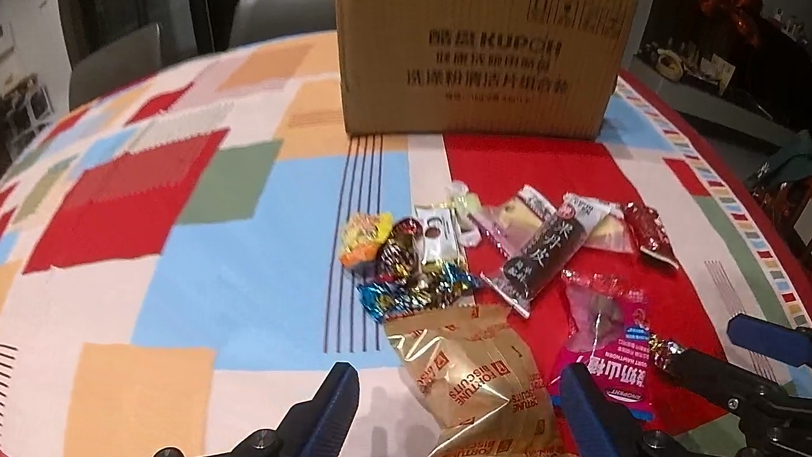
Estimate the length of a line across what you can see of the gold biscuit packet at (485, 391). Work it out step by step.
Actual size ~ 4.7 cm
Edges: (428, 411), (538, 374)
Size in pixels = sqrt((538 - 428)**2 + (411 - 374)**2) = 116 px
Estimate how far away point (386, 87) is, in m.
0.251
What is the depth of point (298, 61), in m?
0.414
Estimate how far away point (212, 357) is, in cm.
15.6
